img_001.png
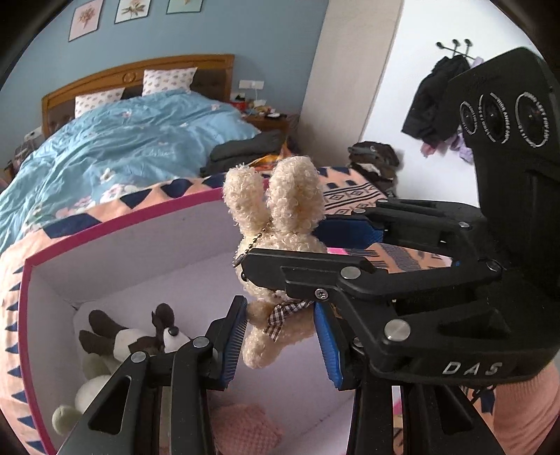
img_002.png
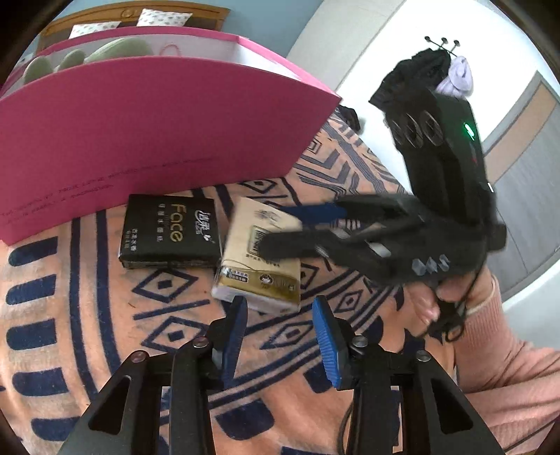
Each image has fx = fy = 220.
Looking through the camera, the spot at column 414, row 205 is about 139 millimetres away.
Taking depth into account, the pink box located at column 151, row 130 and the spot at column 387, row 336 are 246 millimetres apart.
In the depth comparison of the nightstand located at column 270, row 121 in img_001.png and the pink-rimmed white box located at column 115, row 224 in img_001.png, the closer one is the pink-rimmed white box.
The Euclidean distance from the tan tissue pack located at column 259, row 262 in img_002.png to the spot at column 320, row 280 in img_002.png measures 69 millimetres.
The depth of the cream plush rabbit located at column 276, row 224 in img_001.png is 97 millimetres.
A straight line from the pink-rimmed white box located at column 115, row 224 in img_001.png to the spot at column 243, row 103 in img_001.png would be 1961 millimetres long.
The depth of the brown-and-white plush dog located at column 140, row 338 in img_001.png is 139 millimetres.
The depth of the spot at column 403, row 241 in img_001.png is 105 millimetres.
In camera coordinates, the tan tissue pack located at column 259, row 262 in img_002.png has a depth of 128 millimetres.
